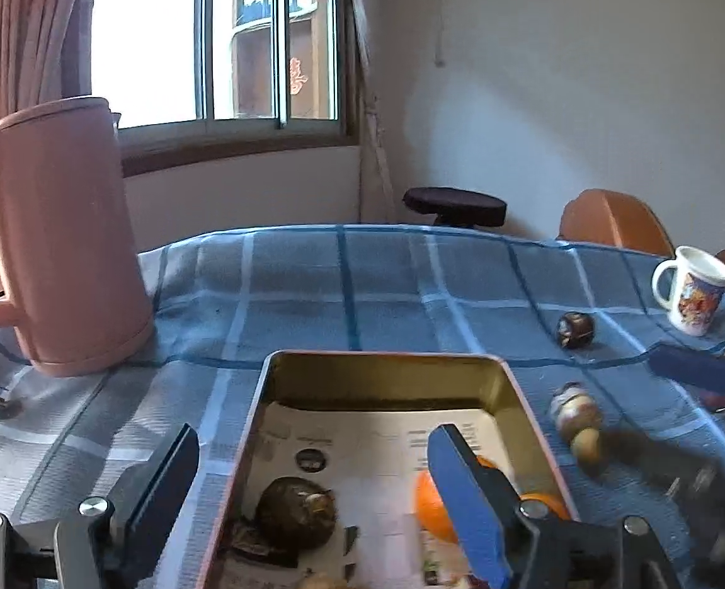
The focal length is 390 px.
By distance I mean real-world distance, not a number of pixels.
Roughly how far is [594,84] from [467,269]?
2410 mm

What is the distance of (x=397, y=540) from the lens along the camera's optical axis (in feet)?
0.533

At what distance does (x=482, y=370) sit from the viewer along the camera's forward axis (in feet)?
0.787

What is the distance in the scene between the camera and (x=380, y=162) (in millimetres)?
2440

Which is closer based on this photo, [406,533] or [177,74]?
[406,533]

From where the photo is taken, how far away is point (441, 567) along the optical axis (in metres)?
0.147

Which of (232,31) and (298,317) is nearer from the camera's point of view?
(298,317)

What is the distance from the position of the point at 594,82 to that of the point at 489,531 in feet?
8.964

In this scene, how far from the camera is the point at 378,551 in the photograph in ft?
0.510

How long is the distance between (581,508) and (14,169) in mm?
443

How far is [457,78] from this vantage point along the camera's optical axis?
225.7cm

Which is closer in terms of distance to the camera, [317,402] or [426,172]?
[317,402]

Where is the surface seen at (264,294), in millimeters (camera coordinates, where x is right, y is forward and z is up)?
(-98, 379, 0)

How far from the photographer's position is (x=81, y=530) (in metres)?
0.052

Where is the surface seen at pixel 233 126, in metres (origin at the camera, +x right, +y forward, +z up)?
(-0.512, 1.441, 0.711)

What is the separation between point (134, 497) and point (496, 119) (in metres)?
2.688

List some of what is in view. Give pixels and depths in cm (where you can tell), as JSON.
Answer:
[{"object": "gold metal tray", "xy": [380, 365], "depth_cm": 24.0}, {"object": "pink kettle", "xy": [49, 244], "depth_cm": 22.4}, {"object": "printed mug", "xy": [691, 288]}, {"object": "dark brown fruit", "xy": [298, 513], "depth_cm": 14.9}]

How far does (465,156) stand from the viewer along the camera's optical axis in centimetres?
245.8
